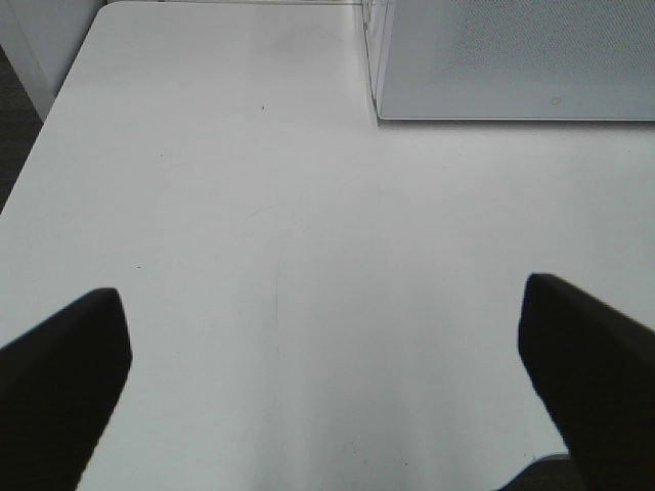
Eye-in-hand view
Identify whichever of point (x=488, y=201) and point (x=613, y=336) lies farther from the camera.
It would be point (x=488, y=201).
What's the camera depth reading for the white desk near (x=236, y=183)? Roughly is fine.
It's 49 centimetres away.
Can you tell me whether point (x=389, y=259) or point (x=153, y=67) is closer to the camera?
Point (x=389, y=259), by the look of it.
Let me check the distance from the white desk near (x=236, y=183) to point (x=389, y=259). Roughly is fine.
Straight line: 16 centimetres.
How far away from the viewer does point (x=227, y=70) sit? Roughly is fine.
60 centimetres from the camera.
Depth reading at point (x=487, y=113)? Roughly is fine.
53 centimetres or so.
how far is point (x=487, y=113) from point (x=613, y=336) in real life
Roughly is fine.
Around 47 centimetres.
